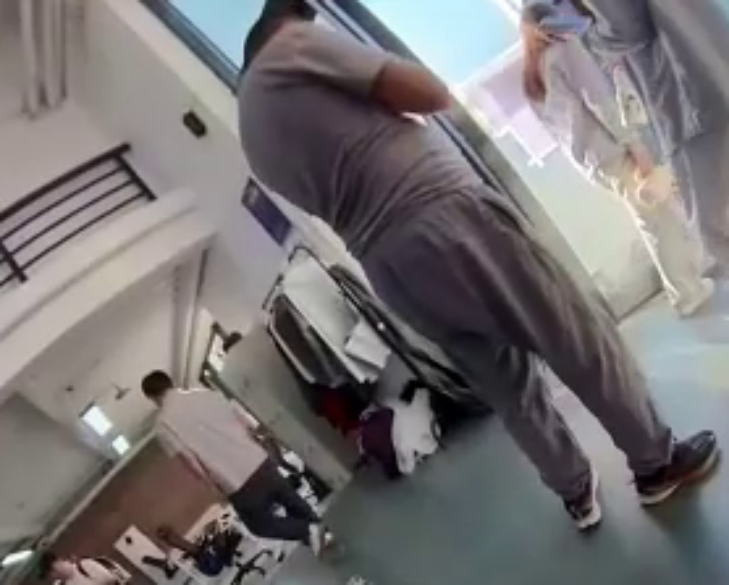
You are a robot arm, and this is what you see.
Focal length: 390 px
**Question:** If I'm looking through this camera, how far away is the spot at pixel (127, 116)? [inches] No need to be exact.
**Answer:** 129

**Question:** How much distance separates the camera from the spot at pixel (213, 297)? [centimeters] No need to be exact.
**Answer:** 412

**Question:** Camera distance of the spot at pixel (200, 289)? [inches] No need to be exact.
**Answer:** 166

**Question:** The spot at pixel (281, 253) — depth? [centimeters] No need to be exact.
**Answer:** 291

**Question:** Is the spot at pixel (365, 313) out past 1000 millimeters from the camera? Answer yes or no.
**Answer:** yes

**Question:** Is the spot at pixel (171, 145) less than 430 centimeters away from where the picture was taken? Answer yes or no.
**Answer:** yes

